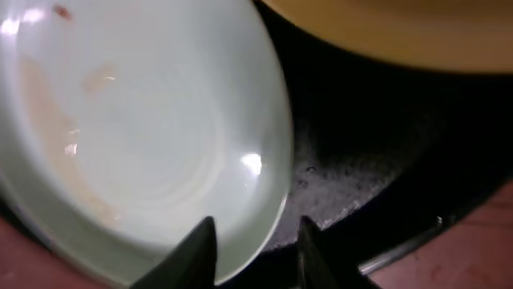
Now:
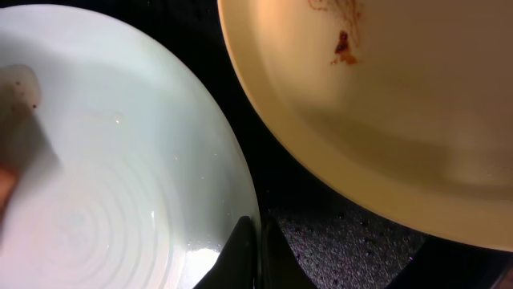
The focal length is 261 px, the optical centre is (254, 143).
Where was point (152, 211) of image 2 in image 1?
[165, 119]
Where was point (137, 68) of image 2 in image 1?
out of view
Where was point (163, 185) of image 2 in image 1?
[168, 92]
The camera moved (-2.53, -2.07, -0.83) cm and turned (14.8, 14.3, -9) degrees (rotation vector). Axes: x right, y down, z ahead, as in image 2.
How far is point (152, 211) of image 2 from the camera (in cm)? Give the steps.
Same point in image 1: (165, 119)
Lens distortion: small
Corrected for the turn = (165, 119) rotated by (-14.8, -14.3, 9) degrees = (83, 167)
Shift in x = 83 - 152 = -69 px
Pixels from centre = 83 - 254 = -171 px
Depth = (focal length · move right - pixels from centre · move ahead) / shift = (261 · (-2.53) - (-171) · (-0.83)) / (-69) = (-660.33 - 141.93) / (-69) = -802.26 / (-69) = 11.6 cm
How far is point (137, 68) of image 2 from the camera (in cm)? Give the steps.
Same point in image 1: out of view, so can't triangulate
Depth by eye ≈ 10.9 cm
